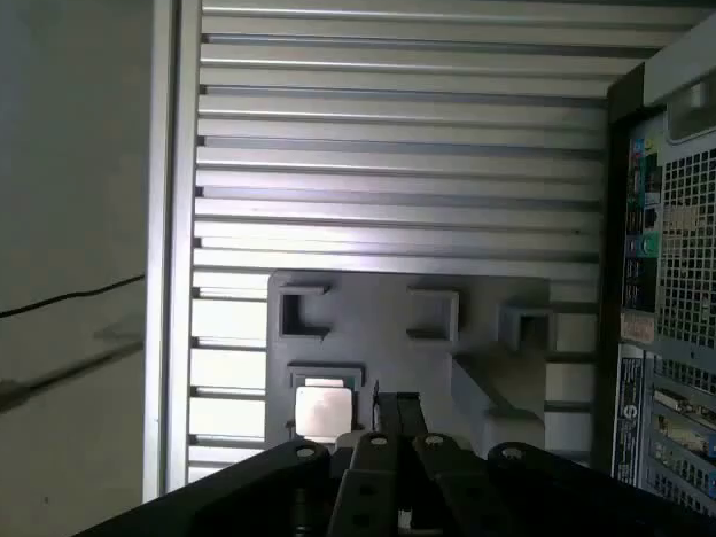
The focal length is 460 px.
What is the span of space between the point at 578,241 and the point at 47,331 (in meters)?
1.34

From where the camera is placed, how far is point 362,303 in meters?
0.35

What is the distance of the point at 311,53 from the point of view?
0.35 meters

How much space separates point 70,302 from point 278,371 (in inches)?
43.87

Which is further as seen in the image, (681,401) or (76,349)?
(76,349)

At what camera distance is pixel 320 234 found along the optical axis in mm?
356

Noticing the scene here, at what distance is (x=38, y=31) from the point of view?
120.7 centimetres

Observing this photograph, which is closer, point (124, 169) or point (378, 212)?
point (378, 212)

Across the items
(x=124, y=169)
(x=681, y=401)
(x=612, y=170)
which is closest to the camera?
(x=681, y=401)

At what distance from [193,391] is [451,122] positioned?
0.973 feet

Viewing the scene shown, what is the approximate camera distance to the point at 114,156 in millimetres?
1208

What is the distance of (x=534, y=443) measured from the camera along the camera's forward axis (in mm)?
210

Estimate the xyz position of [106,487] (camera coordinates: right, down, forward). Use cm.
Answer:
(-69.3, 60.2, 123.4)

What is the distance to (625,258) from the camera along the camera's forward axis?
32.8 centimetres

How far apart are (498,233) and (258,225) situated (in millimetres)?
187

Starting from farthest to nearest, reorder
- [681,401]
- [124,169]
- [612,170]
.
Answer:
[124,169]
[612,170]
[681,401]

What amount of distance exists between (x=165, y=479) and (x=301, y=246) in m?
0.22

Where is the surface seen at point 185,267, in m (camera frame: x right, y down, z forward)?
(-0.136, 0.000, 0.358)

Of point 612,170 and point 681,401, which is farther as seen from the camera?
point 612,170

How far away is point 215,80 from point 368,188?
147 mm

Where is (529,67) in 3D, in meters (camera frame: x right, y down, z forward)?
(0.132, -0.155, 0.347)

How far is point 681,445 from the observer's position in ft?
0.95

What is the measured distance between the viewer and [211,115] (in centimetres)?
35.7
